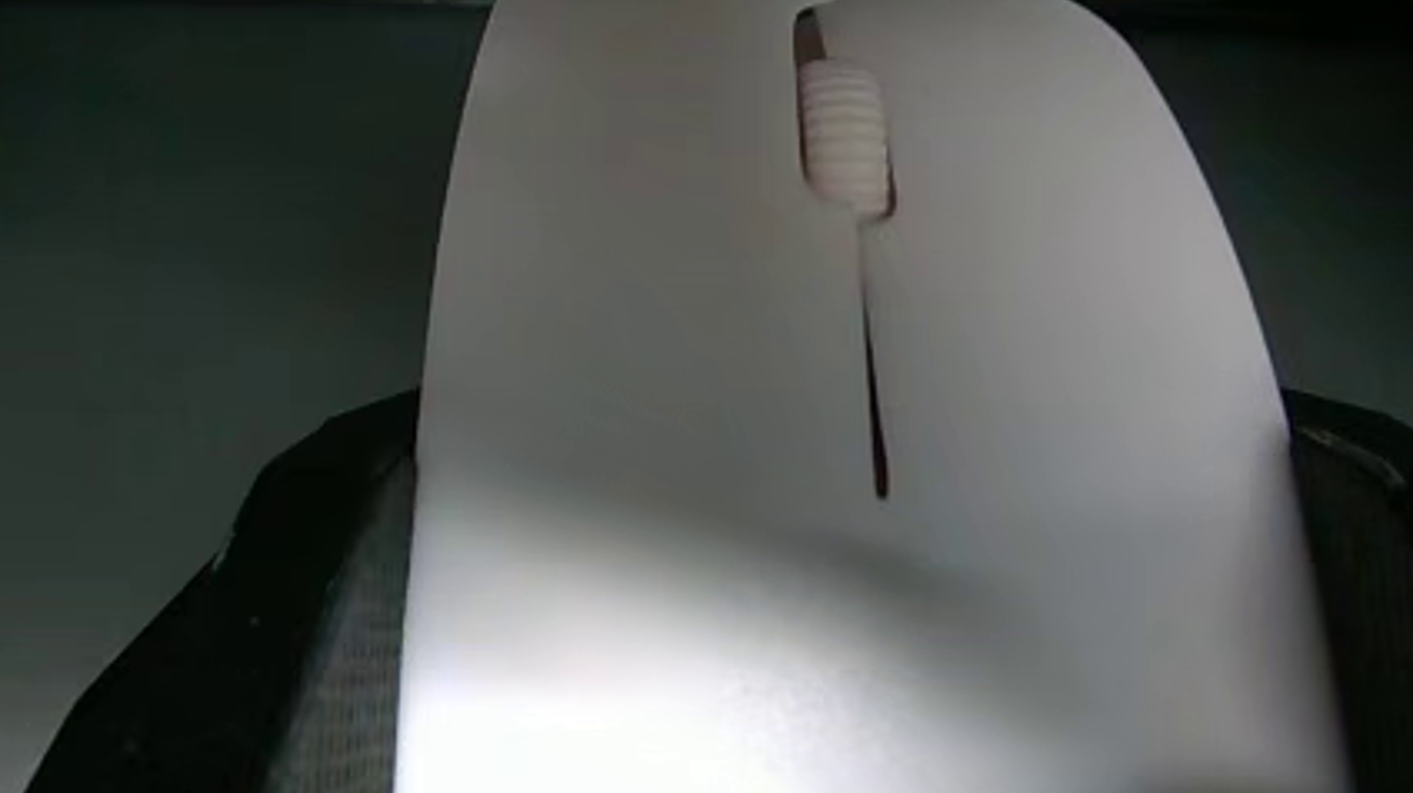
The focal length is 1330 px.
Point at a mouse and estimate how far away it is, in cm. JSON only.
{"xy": [868, 728], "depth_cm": 7.3}
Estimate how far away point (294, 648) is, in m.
0.066
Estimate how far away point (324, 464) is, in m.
0.080
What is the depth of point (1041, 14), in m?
0.103
